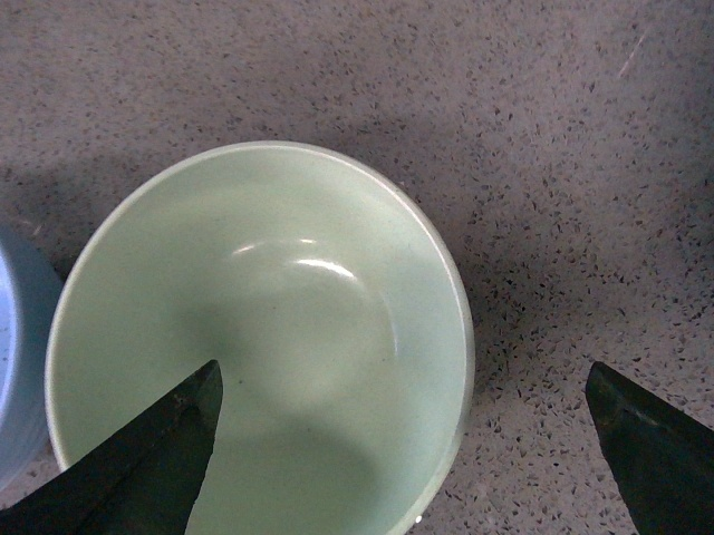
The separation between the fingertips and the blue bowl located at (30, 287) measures 13.5 centimeters.
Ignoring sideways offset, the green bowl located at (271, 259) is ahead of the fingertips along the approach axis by 8.2 centimeters.
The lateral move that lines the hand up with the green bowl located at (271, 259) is 4.3 centimeters left.
